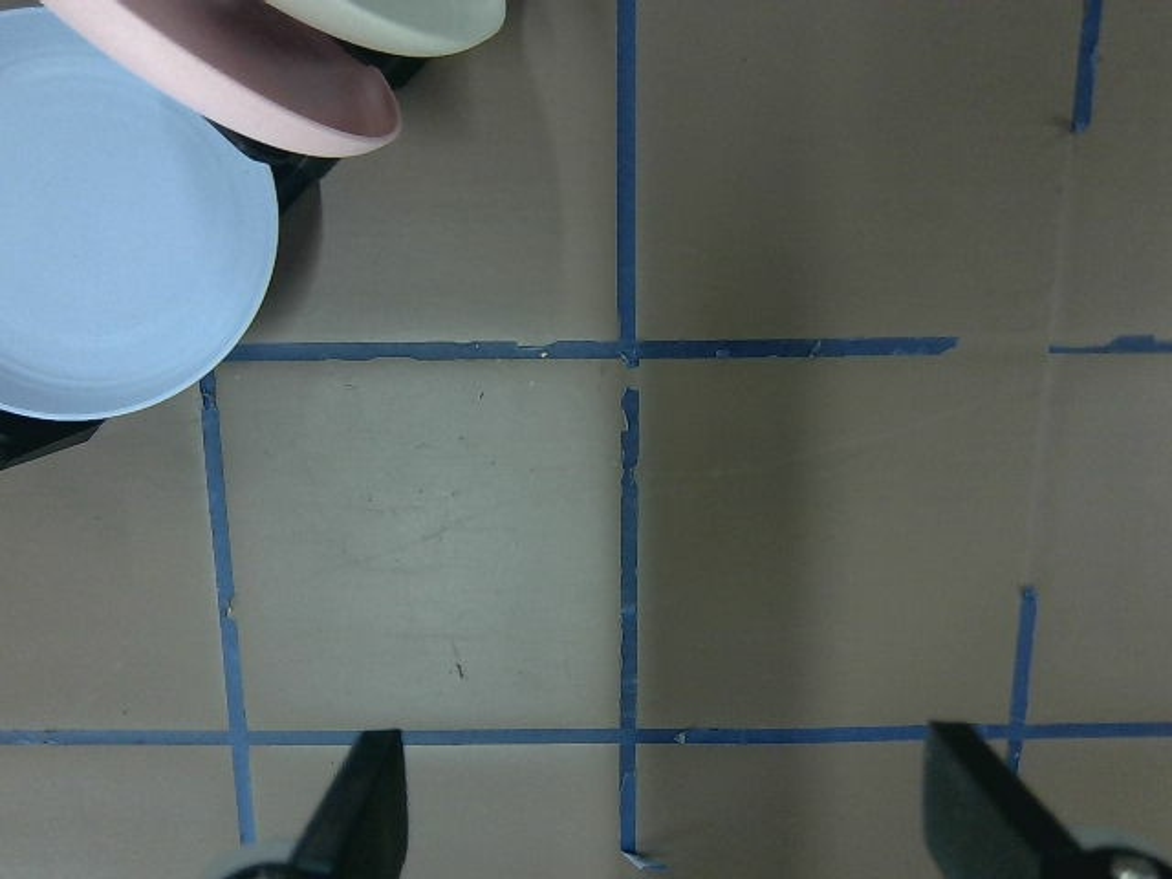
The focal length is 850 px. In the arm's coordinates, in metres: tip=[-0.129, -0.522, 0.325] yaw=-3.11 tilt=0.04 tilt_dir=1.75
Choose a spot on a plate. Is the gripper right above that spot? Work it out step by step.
Plate: at (136, 218)
Going straight down, the gripper lands at: (612, 451)
Error right in the picture ≈ -0.249 m
Error up in the picture ≈ 0.134 m
Picture right, in the arm's axes = (cos(yaw), sin(yaw)) = (cos(-3.11), sin(-3.11)) = (-1.000, -0.032)
Picture up, in the arm's axes = (-sin(yaw), cos(yaw)) = (0.032, -1.000)
Move = error right · picture right + error up · picture up = -0.249 · (-1.000, -0.032) + 0.134 · (0.032, -1.000) = (0.253, -0.126) m
Goal = tip + move = (-0.129, -0.522) + (0.253, -0.126) = (0.124, -0.648) m
Length of the move = √(0.253² + (-0.126)²) = 0.283 m
Lined up (within 0.02 m)? 0.283 ≥ 0.02, so no
